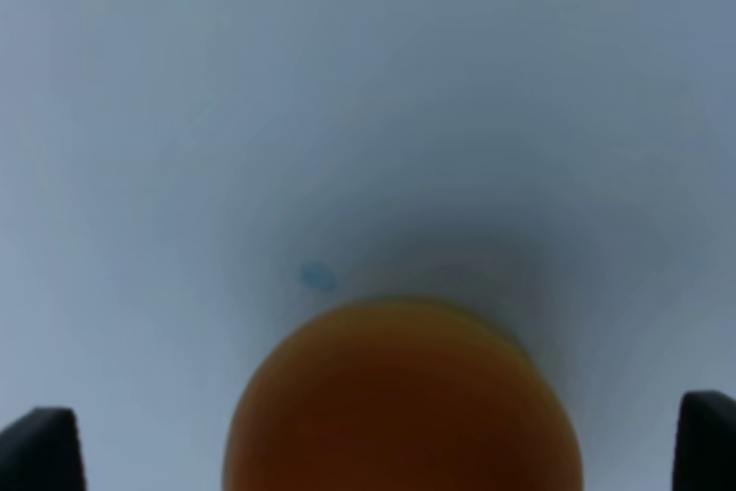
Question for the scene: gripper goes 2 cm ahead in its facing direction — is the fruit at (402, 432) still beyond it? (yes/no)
no

